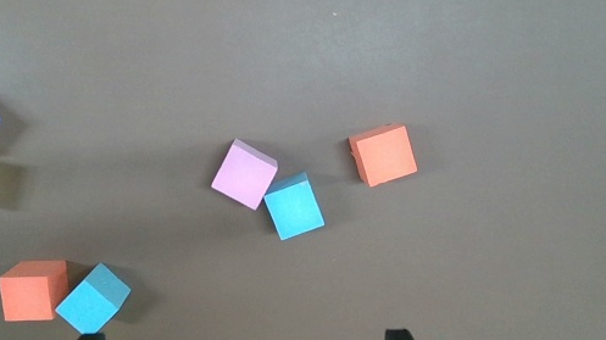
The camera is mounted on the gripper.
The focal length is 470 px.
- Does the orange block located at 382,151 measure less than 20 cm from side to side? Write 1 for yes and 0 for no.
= 1
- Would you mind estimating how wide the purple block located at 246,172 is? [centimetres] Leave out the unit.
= 6.2
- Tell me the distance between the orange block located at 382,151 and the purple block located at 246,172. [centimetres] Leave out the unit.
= 16.5
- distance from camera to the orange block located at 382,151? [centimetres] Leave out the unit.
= 56.9
